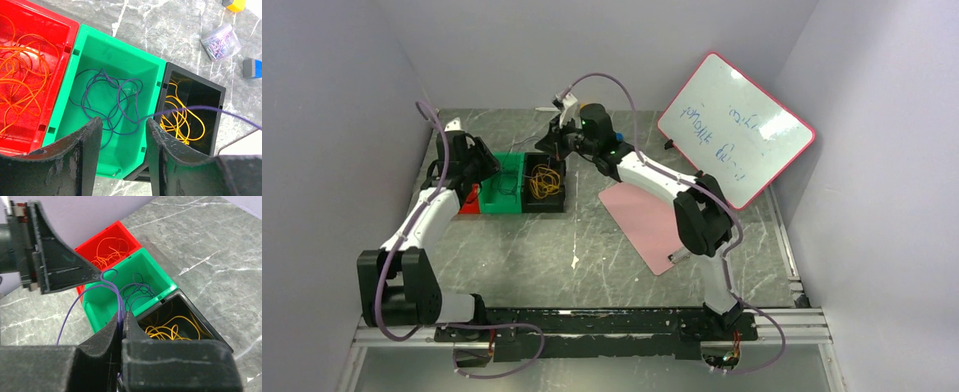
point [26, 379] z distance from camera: 0.030 meters
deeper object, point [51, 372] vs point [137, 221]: point [137, 221]
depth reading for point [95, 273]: 0.248 meters
